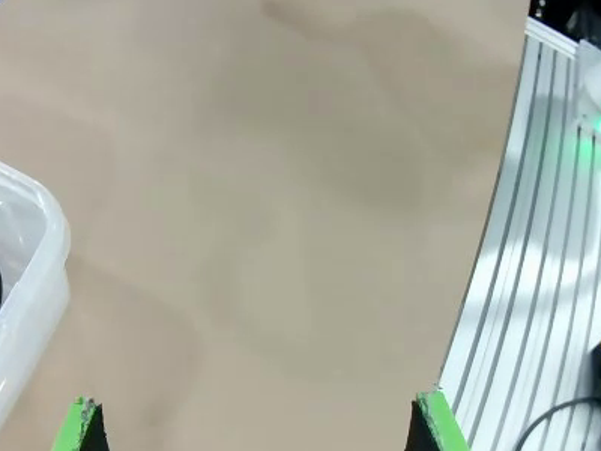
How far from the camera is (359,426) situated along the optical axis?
38.2 centimetres

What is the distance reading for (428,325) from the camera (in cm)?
43.1

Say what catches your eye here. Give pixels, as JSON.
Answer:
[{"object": "clear plastic bin", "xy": [42, 221]}]

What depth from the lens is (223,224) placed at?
1.460 feet

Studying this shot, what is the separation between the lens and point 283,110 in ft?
1.69

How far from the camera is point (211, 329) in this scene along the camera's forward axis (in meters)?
0.40

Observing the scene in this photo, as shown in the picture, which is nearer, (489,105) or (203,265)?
(203,265)

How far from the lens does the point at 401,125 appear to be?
530mm

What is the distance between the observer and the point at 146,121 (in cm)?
48.5

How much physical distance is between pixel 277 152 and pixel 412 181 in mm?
127

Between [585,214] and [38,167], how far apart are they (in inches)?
27.49

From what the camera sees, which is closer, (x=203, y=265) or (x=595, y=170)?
(x=203, y=265)

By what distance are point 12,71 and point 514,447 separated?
26.50 inches

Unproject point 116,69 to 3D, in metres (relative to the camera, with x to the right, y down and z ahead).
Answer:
(-0.182, -0.159, 0.511)

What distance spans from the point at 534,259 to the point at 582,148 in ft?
0.82

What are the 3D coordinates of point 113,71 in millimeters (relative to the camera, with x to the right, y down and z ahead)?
(-185, -158, 511)

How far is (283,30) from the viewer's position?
0.57 meters

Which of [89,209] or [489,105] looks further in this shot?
[489,105]
